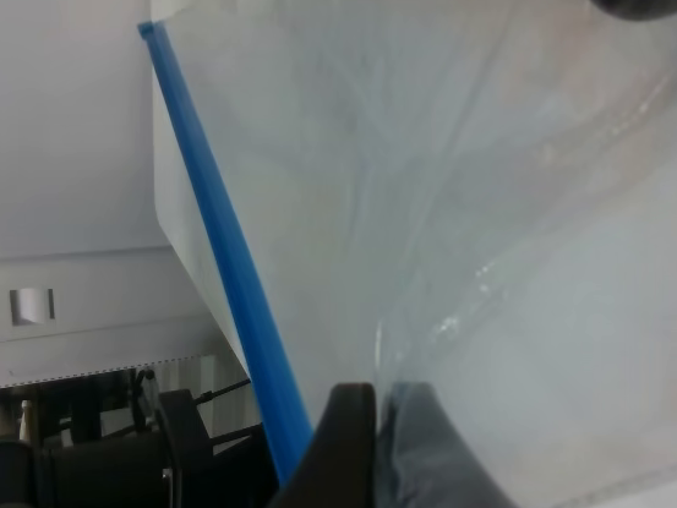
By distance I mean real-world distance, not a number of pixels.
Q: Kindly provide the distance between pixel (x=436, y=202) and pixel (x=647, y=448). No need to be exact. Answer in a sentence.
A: The segment joining pixel (x=436, y=202) and pixel (x=647, y=448) has a length of 0.14 meters.
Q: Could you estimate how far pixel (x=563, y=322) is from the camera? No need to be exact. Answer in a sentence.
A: The depth of pixel (x=563, y=322) is 0.26 meters.
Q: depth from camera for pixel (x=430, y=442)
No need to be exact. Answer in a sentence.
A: The camera's distance to pixel (x=430, y=442) comes out to 0.10 meters.
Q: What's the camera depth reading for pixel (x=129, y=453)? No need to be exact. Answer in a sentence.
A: Looking through the camera, pixel (x=129, y=453) is about 0.62 meters away.
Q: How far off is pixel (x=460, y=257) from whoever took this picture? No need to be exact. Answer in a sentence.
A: The camera sees pixel (x=460, y=257) at a depth of 0.31 meters.
